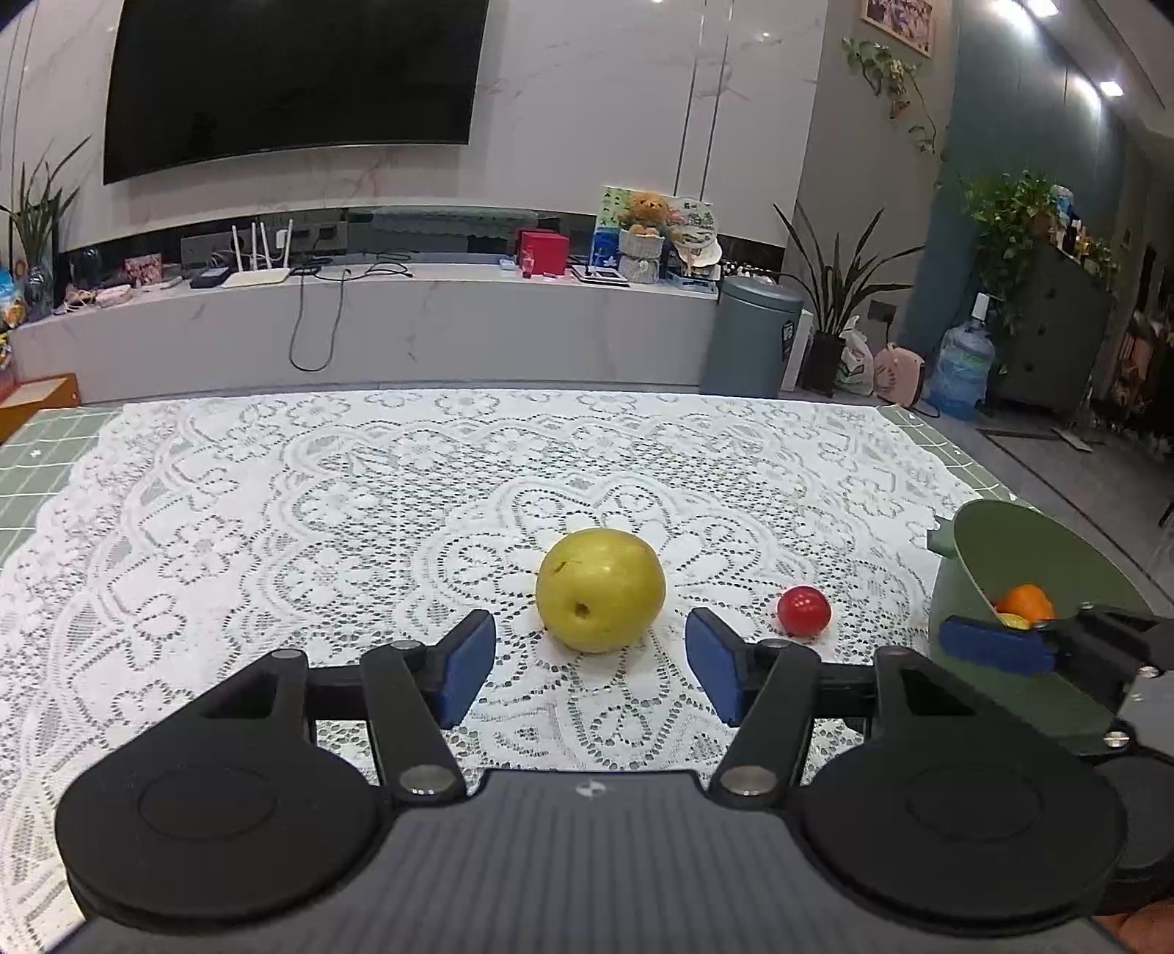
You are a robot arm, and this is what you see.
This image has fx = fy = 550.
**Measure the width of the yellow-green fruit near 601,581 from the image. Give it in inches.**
Roughly 2.3 in.

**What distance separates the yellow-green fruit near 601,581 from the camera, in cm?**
Close to 24.0 cm.

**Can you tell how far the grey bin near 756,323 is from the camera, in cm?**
It's about 144.0 cm away.

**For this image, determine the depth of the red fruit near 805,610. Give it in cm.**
It's about 28.4 cm away.

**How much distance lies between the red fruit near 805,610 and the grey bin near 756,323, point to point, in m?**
approx 1.319 m

